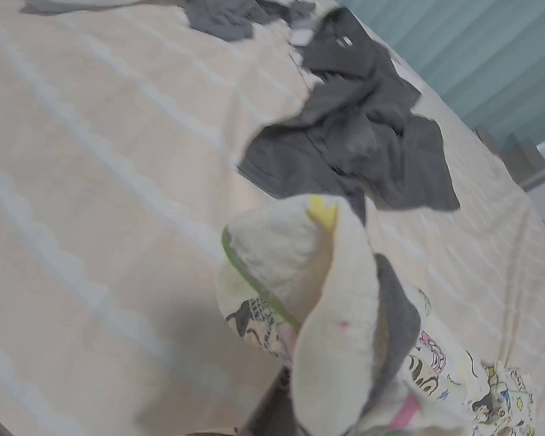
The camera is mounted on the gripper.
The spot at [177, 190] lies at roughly 7.4in from the camera.
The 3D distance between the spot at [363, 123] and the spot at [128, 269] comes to 9.4in.
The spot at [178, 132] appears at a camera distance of 8.3in.
